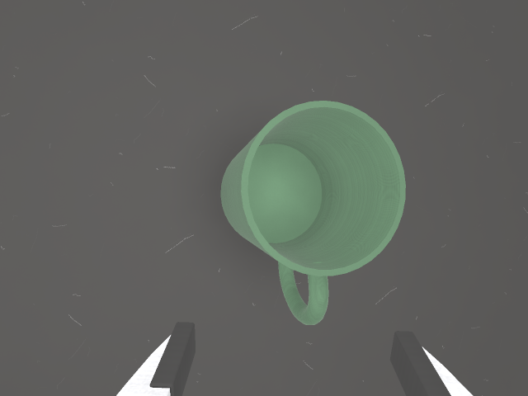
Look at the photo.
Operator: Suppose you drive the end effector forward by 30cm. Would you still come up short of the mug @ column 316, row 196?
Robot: no
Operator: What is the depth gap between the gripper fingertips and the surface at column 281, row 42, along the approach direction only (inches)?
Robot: 7.2in.
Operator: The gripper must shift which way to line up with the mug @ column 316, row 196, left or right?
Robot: Right, I think.
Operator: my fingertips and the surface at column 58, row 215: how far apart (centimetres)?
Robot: Around 18.5cm to the surface at column 58, row 215.
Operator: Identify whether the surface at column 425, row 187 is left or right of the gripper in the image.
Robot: Right, judging by the image.
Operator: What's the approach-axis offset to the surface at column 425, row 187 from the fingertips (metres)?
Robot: Looks like 0.179m.
